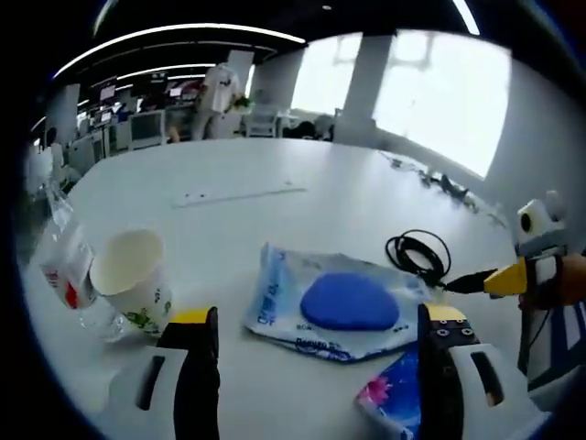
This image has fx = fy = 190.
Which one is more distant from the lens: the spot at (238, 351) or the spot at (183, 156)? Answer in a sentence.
Comparing how far the spot at (238, 351) and the spot at (183, 156) are from the camera, the farther is the spot at (183, 156).
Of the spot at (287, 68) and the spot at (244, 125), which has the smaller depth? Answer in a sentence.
When the spot at (287, 68) and the spot at (244, 125) are compared by distance to the camera, the closer is the spot at (244, 125).
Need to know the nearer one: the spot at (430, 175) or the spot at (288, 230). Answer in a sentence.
In this photo, of the spot at (430, 175) and the spot at (288, 230), the one closer to the camera is the spot at (288, 230).
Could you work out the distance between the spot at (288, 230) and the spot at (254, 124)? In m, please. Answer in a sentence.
Between the spot at (288, 230) and the spot at (254, 124), the distance is 3.092m.
